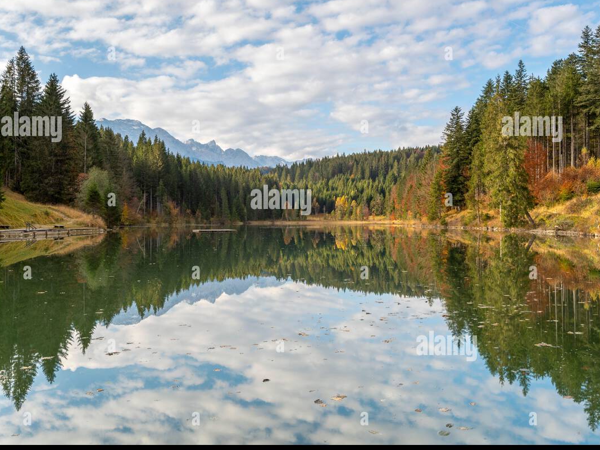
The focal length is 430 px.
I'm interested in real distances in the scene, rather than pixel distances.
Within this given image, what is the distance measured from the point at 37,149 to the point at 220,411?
62983 mm

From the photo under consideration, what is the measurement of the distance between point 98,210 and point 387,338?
5746 centimetres

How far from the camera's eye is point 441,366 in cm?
823

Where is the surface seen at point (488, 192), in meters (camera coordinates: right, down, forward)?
(25.52, -4.34, 59.97)

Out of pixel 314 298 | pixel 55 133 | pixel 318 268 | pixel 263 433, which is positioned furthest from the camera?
pixel 55 133

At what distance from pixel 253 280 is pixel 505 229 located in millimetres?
44331

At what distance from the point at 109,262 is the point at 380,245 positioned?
24086 mm

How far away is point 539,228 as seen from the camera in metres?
48.9

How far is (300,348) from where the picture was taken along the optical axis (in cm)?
931

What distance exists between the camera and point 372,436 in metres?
5.48

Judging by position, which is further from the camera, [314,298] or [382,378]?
[314,298]

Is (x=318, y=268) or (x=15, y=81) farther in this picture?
(x=15, y=81)

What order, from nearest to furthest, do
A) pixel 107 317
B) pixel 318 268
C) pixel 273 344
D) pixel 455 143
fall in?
1. pixel 273 344
2. pixel 107 317
3. pixel 318 268
4. pixel 455 143

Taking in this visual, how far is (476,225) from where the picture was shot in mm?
62628

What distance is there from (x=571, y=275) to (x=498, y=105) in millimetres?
42133

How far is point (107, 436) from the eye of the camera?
215 inches

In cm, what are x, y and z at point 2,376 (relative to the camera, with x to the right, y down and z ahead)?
(-526, 267, 741)

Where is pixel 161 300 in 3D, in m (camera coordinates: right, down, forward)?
(-4.68, 2.56, 14.39)

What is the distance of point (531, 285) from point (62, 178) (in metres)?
59.8

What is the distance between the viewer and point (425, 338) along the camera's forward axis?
9982 mm

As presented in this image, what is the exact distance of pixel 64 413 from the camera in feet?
19.9

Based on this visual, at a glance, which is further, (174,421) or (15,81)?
(15,81)

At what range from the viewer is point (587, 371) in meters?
7.90
